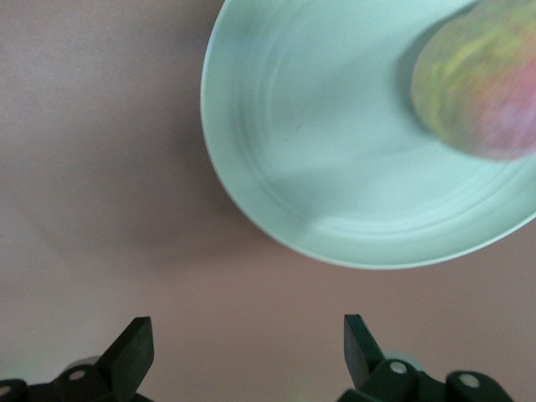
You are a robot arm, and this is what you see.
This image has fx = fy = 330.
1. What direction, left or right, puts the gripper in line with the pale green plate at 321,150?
Right
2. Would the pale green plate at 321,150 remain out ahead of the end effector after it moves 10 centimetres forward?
No
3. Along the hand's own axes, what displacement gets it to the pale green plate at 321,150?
4.7 centimetres right, 8.8 centimetres up, 7.5 centimetres forward
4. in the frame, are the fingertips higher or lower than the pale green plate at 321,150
Lower
